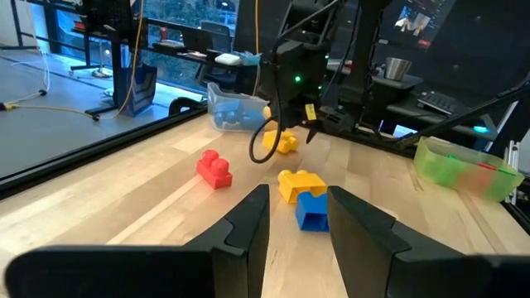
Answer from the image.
If I'm facing the camera, should I look to my left or right of the yellow block at (301, 182) to find the red block at (212, 165)? Answer: right
If this photo were mirrored top-to-bottom, would the red block at (212, 165) appear on the right or left of the blue brick at (311, 207)? Answer: left
